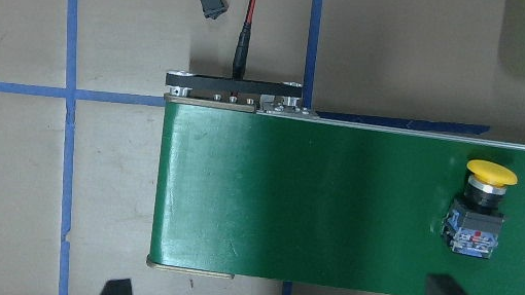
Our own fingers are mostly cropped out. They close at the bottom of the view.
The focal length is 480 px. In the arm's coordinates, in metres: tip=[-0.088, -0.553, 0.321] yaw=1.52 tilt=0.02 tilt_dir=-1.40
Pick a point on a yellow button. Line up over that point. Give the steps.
Yellow button: at (489, 173)
Spot straight below the gripper: (258, 148)
Gap right in the picture ≈ 0.190 m
Gap up in the picture ≈ -0.021 m
Picture right, in the arm's axes = (cos(yaw), sin(yaw)) = (cos(1.52), sin(1.52)) = (0.051, 0.999)
Picture up, in the arm's axes = (-sin(yaw), cos(yaw)) = (-0.999, 0.051)
Move = gap right * picture right + gap up * picture up = 0.190 * (0.051, 0.999) + (-0.021) * (-0.999, 0.051) = (0.031, 0.189) m
New position = tip + move = (-0.088, -0.553) + (0.031, 0.189) = (-0.057, -0.364) m
Length of the move = sqrt(0.031^2 + 0.189^2) = 0.192 m
Already lined up (within 0.02 m)? 0.192 >= 0.02, so no
